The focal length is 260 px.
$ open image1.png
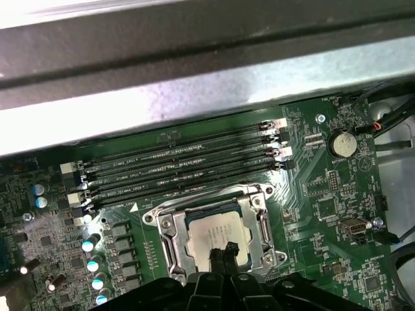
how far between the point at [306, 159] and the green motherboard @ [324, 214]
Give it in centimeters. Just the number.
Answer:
4.8
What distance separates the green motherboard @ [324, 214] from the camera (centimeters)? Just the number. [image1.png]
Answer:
20.9
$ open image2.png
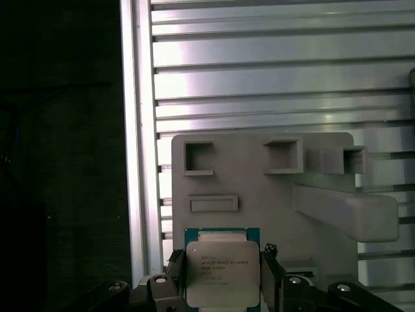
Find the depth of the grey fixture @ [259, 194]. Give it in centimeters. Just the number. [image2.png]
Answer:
30.2
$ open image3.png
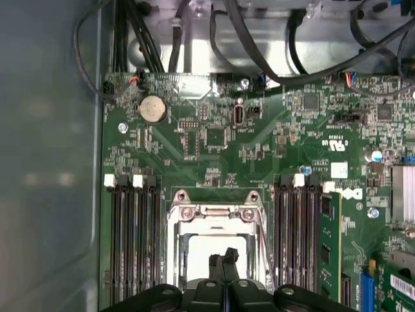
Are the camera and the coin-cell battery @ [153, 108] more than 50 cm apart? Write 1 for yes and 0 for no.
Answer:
0
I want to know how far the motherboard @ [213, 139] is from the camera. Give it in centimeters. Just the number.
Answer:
20.2
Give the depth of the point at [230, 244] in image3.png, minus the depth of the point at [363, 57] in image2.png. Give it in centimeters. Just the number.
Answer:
-12.5
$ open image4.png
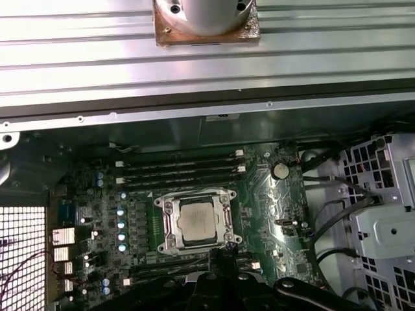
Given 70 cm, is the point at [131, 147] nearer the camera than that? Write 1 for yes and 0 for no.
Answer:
1
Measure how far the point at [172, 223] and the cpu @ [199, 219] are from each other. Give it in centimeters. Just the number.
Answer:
3.4
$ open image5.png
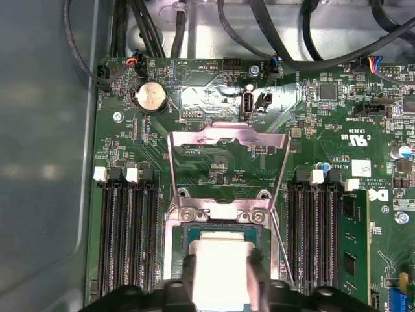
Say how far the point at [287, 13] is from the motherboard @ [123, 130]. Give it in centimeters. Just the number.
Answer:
15.5
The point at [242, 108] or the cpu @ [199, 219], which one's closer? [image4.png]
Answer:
point at [242, 108]
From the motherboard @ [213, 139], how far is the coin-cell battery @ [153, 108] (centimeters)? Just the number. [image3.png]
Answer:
5.2
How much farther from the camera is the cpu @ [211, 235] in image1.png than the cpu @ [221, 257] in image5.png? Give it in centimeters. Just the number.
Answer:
3.4
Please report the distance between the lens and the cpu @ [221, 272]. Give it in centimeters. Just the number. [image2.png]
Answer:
14.8
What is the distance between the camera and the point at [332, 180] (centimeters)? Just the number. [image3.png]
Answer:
20.1
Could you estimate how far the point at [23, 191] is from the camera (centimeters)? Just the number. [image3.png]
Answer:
12.0
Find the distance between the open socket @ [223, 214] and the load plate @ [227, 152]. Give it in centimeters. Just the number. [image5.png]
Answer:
4.2
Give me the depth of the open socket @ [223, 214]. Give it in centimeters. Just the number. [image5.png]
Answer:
16.9
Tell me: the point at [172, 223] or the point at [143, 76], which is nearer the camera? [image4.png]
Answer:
point at [172, 223]
